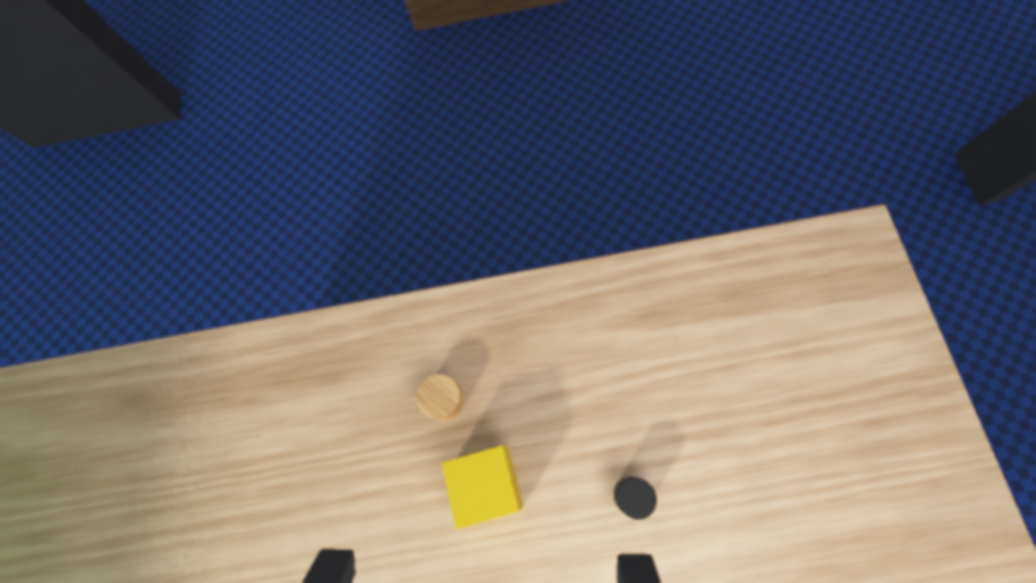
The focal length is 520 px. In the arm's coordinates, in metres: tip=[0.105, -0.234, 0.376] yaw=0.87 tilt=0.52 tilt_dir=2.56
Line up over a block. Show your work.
Block: at (483, 486)
Going straight down, the gripper lands at: (540, 488)
Gap right in the picture ≈ -0.044 m
Gap up in the picture ≈ 0.004 m
Picture right, in the arm's axes = (cos(yaw), sin(yaw)) = (cos(0.87), sin(0.87)) = (0.645, 0.764)
Picture up, in the arm's axes = (-sin(yaw), cos(yaw)) = (-0.764, 0.645)
Move = gap right * picture right + gap up * picture up = -0.044 * (0.645, 0.764) + 0.004 * (-0.764, 0.645) = (-0.031, -0.031) m
New position = tip + move = (0.105, -0.234) + (-0.031, -0.031) = (0.074, -0.265) m
Length of the move = sqrt((-0.031)^2 + (-0.031)^2) = 0.044 m
Lined up before moving (within 0.02 m)? 0.044 >= 0.02, so no
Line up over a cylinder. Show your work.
Cylinder: at (635, 497)
Going straight down, the gripper lands at: (540, 488)
Gap right in the picture ≈ 0.078 m
Gap up in the picture ≈ -0.004 m
Picture right, in the arm's axes = (cos(yaw), sin(yaw)) = (cos(0.87), sin(0.87)) = (0.645, 0.764)
Picture up, in the arm's axes = (-sin(yaw), cos(yaw)) = (-0.764, 0.645)
Move = gap right * picture right + gap up * picture up = 0.078 * (0.645, 0.764) + (-0.004) * (-0.764, 0.645) = (0.053, 0.057) m
New position = tip + move = (0.105, -0.234) + (0.053, 0.057) = (0.158, -0.177) m
Length of the move = sqrt(0.053^2 + 0.057^2) = 0.078 m
Lined up before moving (within 0.02 m)? 0.078 >= 0.02, so no
